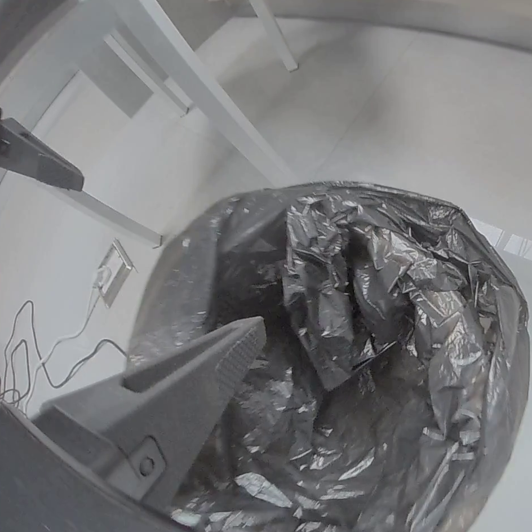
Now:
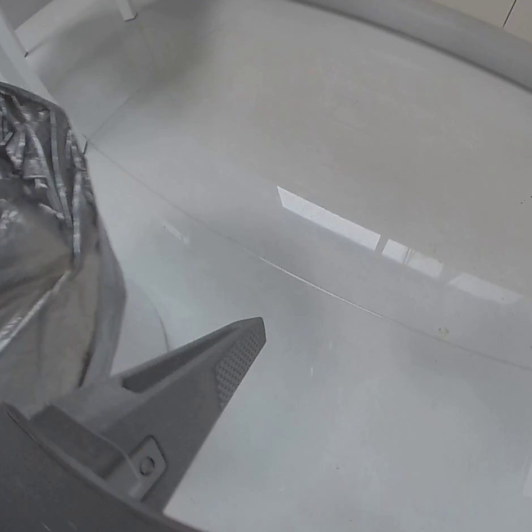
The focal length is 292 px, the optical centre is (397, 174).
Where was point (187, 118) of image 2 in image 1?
[402, 161]
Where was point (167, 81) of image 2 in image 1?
[366, 128]
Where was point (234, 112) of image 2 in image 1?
[443, 152]
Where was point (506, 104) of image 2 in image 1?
out of view
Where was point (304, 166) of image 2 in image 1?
[518, 195]
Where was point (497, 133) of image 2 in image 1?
out of view
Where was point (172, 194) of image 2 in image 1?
hidden
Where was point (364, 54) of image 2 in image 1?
out of view
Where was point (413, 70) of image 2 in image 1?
out of view
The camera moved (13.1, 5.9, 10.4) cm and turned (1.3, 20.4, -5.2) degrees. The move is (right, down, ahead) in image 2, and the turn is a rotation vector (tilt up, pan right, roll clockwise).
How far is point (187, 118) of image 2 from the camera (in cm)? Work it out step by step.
Match in image 1: (402, 161)
Lens distortion: too large to triangulate
Estimated depth ≈ 34.2 cm
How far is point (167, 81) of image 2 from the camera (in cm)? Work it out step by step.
Match in image 1: (366, 128)
Lens distortion: too large to triangulate
Estimated depth ≈ 37.0 cm
